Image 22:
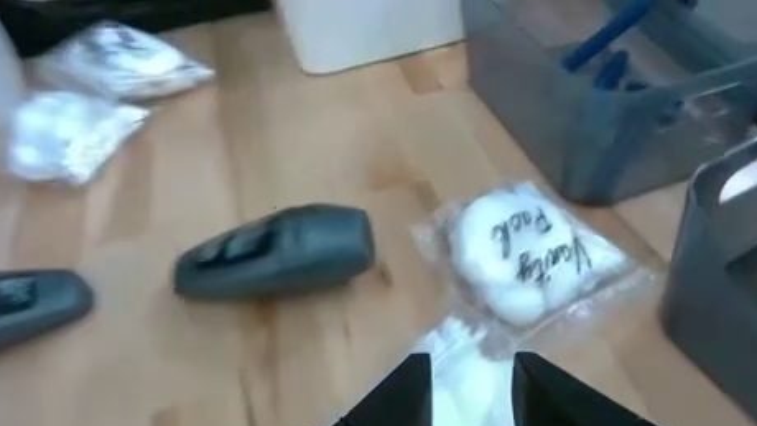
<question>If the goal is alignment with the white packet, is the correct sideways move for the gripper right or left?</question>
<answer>left</answer>
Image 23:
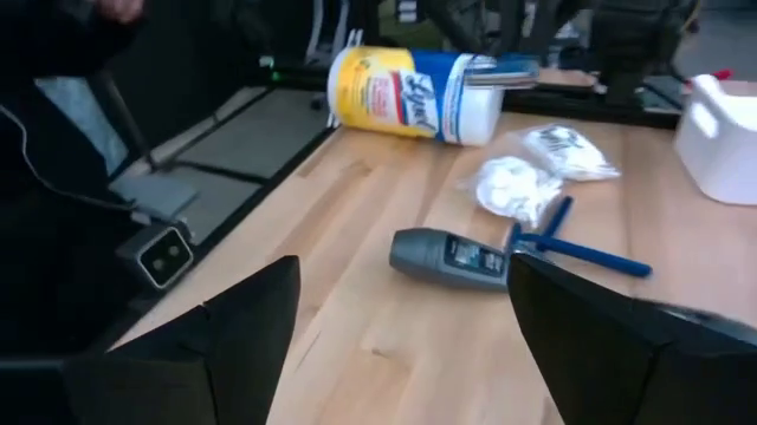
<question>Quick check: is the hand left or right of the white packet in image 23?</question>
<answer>left</answer>
